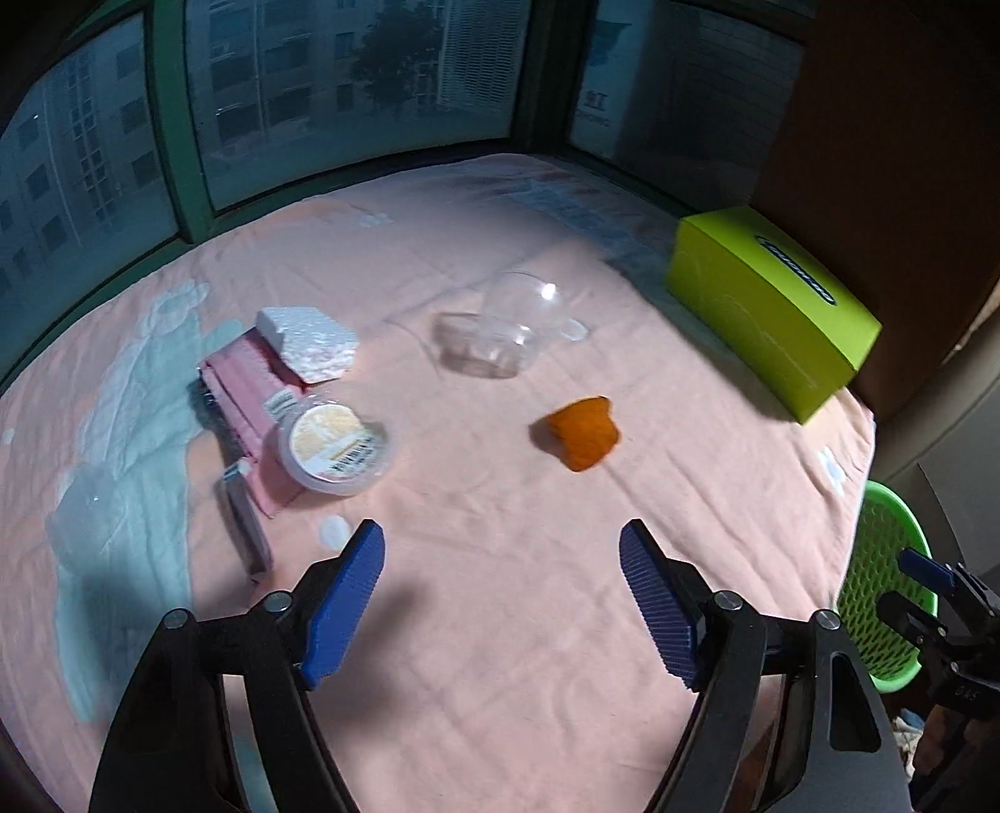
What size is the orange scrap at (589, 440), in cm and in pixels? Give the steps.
Actual size ≈ 4.1 cm
Opposite edges: (574, 401), (598, 463)
Apparent size = √((598 - 574)² + (463 - 401)²) = 66 px
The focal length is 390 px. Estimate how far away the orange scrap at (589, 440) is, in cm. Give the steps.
Distance from the camera = focal length · actual size / apparent size = 390 · 4.1 / 66 = 24.2 cm
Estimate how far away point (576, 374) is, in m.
0.276
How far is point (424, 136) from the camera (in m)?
0.510
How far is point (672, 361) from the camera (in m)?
0.296
